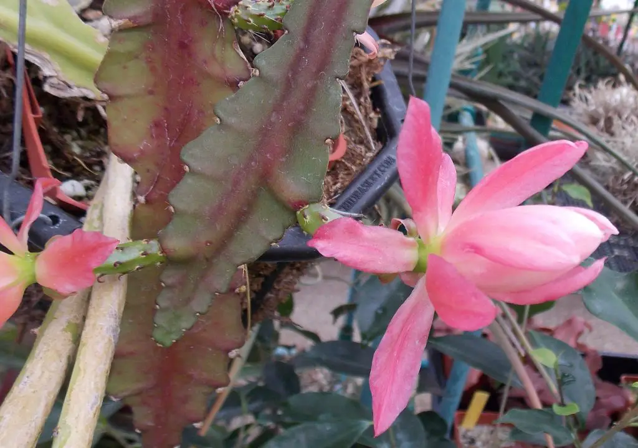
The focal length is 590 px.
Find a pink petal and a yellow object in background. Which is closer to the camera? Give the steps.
Pink petal: at (526, 238), depth ≈ 16.2 cm
Yellow object in background: at (475, 409), depth ≈ 43.5 cm
Comparison: 16.2 < 43.5
Closer to the camera: pink petal
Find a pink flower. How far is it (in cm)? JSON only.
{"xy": [464, 247], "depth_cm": 17.4}
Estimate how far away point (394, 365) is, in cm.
18.2
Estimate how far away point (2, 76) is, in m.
0.266
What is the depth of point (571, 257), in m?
0.158
